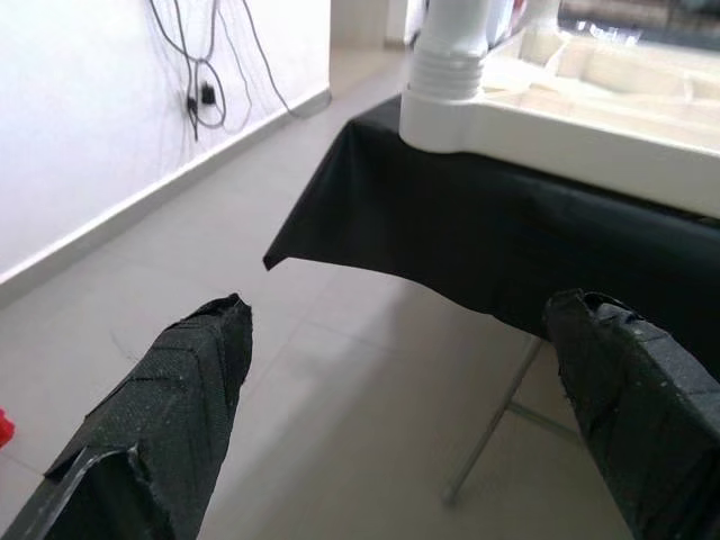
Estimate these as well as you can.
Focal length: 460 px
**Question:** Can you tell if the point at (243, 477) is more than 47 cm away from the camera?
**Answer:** yes

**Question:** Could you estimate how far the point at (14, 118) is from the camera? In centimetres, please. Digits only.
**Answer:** 98.9

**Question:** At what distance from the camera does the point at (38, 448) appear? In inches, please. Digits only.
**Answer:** 31.8

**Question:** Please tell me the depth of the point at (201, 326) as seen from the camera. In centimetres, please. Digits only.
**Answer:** 8.3

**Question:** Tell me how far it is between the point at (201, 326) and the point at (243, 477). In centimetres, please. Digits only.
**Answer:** 82.4

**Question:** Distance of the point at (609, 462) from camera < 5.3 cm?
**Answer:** no

